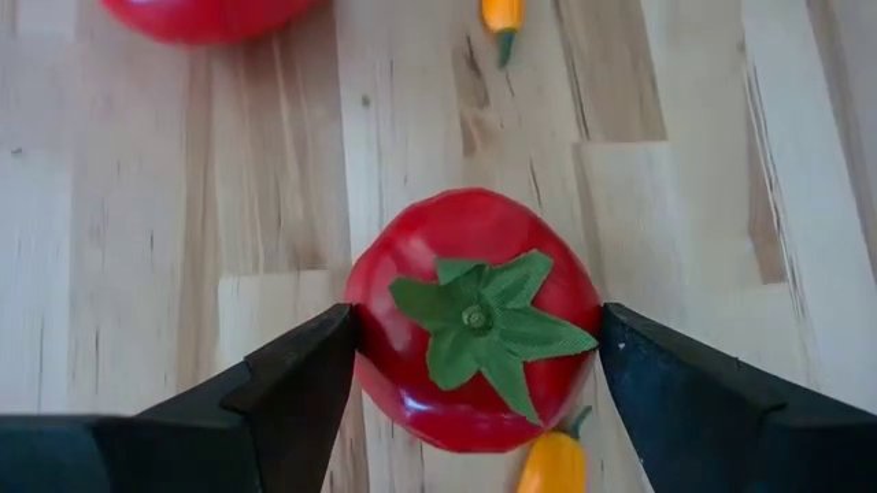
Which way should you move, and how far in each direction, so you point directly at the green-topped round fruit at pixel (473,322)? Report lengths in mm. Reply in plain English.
3 mm to the left and 9 mm up in the gripper's frame.
